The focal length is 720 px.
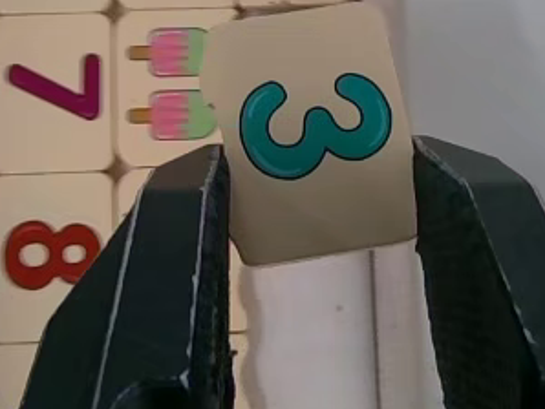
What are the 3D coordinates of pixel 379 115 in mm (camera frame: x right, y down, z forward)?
(15, -12, 98)

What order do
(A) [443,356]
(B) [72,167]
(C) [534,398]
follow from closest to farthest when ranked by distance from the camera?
(C) [534,398], (A) [443,356], (B) [72,167]

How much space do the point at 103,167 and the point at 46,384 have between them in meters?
0.097

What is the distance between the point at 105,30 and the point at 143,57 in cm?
1.1

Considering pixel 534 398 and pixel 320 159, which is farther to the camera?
pixel 320 159

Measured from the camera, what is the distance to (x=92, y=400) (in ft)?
0.198

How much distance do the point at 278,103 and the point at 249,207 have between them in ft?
0.049

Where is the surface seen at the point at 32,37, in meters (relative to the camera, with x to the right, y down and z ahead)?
(-0.054, -0.037, 0.154)

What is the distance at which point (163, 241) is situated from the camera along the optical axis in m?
0.074

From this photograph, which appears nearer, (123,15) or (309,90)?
(309,90)

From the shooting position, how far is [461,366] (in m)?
0.080

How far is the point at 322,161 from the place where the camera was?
0.098 m

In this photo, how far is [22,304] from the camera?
154 millimetres

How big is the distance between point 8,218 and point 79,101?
0.030 metres

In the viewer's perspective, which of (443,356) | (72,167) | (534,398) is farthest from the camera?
(72,167)

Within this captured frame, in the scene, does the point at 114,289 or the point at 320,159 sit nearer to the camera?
the point at 114,289

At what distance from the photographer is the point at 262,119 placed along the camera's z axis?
98 millimetres

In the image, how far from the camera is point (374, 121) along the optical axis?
0.098 meters

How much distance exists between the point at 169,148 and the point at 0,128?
0.123ft

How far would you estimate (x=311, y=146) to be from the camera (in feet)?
0.322

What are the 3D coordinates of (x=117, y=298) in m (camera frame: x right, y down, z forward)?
(-0.015, 0.009, 0.069)

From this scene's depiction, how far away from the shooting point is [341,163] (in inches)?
3.86

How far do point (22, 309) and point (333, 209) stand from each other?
3.36 inches
